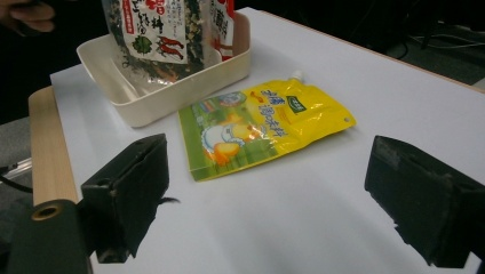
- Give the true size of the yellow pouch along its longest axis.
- 7.9in
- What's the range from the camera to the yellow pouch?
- 12.2in
